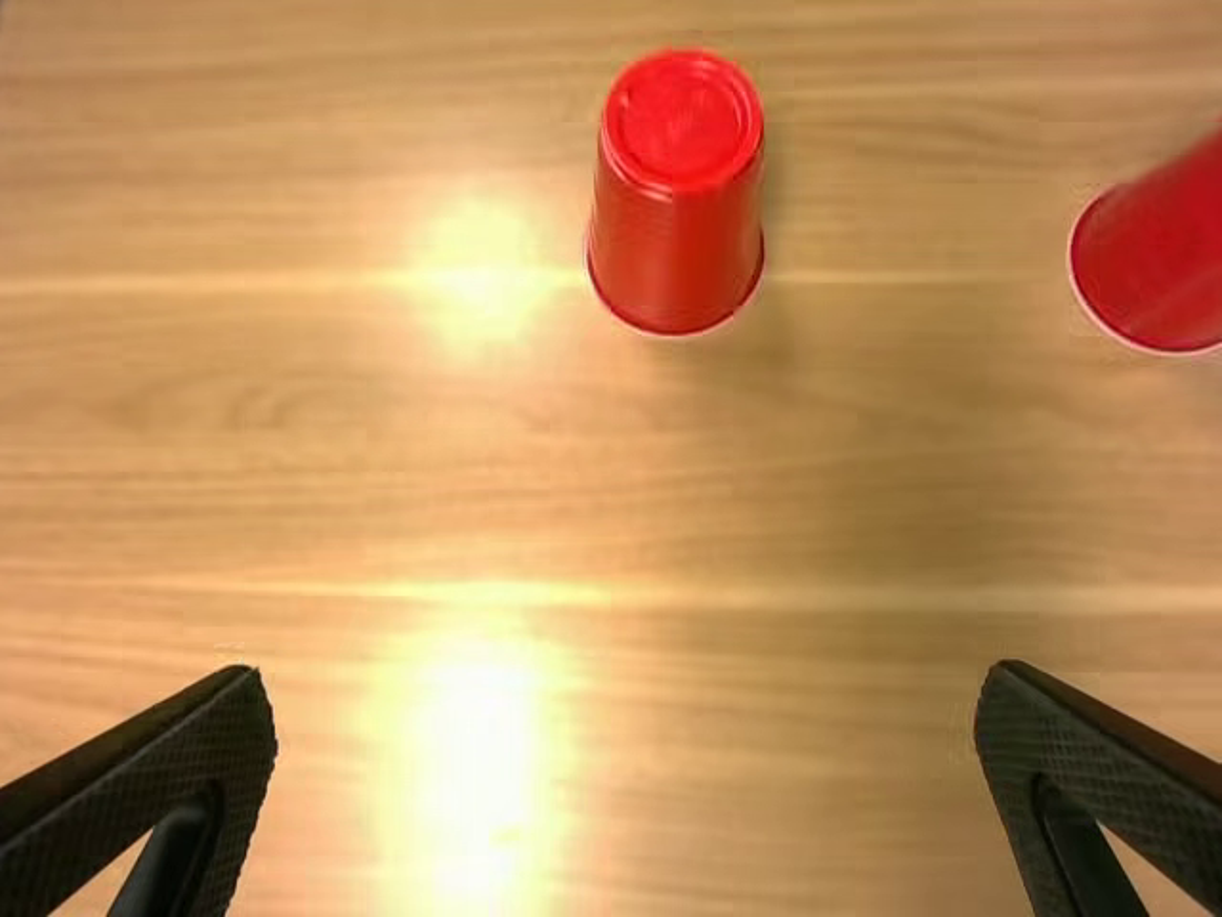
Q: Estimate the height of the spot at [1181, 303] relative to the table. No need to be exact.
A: 4 cm
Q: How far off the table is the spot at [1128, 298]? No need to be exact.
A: 2 cm
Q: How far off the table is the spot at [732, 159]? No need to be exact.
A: 11 cm
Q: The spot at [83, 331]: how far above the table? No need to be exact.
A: 0 cm
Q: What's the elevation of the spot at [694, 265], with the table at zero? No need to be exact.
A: 6 cm
